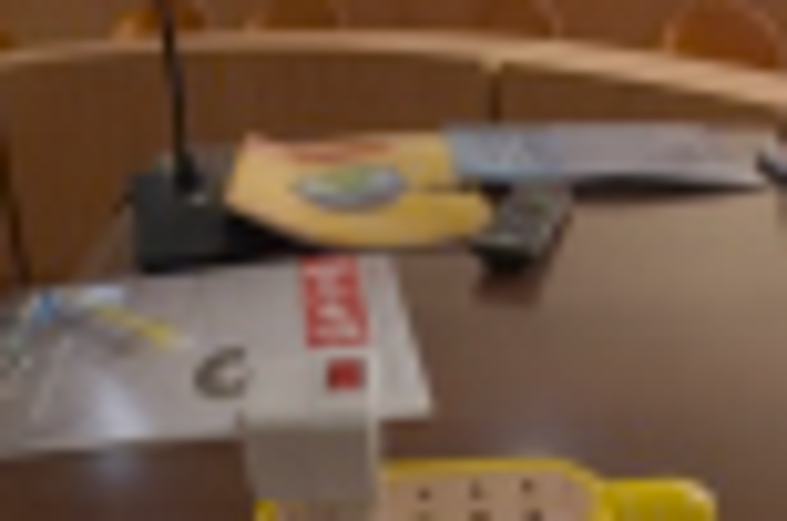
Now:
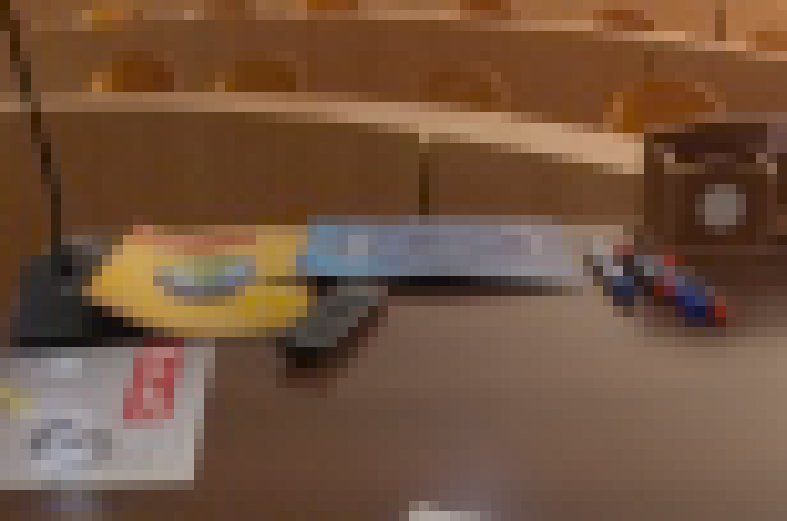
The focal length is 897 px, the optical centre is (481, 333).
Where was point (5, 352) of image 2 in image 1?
[126, 279]
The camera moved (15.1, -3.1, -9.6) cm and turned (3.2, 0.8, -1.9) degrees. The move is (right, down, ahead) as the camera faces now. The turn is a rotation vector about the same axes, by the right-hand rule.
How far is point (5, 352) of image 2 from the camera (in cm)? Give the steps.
Match in image 1: (126, 279)
Lens distortion: too large to triangulate
Estimated depth ≈ 70.0 cm
